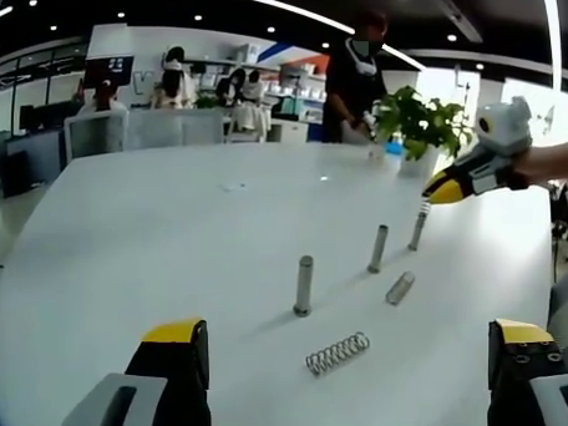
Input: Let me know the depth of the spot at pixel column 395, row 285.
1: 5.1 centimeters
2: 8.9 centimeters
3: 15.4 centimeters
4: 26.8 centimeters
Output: 4: 26.8 centimeters
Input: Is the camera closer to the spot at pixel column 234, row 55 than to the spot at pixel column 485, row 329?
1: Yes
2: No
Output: 2: No
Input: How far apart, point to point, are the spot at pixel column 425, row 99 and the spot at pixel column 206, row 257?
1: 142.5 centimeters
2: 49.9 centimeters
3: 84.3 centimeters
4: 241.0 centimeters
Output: 3: 84.3 centimeters
